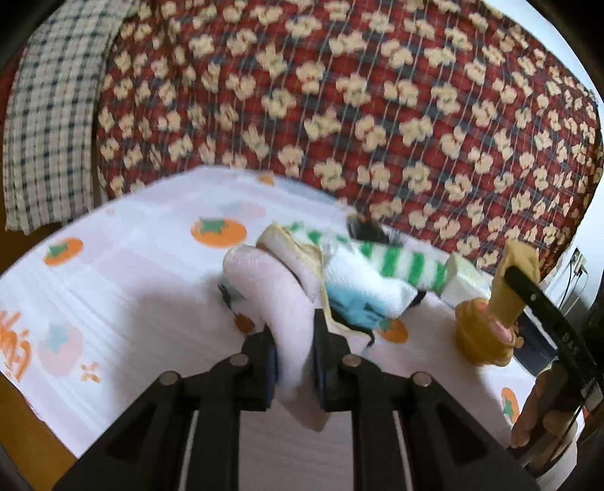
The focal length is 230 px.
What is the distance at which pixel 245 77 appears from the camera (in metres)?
0.394

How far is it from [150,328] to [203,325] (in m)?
0.048

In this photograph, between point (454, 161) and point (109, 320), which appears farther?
point (454, 161)

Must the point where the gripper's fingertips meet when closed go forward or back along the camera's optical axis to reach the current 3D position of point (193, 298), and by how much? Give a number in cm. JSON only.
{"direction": "forward", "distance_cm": 7.3}

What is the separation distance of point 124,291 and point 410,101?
0.572m

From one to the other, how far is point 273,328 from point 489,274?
30.22 inches

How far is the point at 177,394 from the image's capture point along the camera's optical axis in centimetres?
5.9

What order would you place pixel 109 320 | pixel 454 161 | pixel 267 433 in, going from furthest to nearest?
pixel 454 161 > pixel 109 320 > pixel 267 433

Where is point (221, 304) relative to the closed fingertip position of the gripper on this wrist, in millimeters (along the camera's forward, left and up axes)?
(79, 71, -9)

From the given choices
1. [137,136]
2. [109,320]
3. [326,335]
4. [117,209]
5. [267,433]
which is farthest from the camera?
[137,136]

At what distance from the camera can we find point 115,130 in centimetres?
49.0

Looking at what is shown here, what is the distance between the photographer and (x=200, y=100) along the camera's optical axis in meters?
0.454

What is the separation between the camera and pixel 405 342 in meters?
0.231

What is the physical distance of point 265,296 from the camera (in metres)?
0.104

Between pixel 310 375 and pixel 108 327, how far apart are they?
0.174 m

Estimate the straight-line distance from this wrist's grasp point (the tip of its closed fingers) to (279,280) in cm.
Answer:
3.4

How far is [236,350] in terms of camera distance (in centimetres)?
17.4

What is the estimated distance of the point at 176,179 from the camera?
0.432m

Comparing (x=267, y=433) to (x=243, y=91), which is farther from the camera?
(x=243, y=91)

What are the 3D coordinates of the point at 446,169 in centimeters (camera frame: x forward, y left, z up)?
(41.6, -34.6, 20.5)

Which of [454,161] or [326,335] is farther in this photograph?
[454,161]

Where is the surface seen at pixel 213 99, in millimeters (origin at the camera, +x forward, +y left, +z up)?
(443, 202, 392)

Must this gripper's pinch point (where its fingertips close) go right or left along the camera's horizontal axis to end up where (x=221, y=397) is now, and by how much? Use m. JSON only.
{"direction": "left", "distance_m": 0.022}

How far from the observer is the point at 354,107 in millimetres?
395

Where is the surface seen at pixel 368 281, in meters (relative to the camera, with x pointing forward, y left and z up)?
(0.209, -0.069, -0.022)

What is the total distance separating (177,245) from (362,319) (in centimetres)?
22.7

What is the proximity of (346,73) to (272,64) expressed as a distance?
0.161 metres
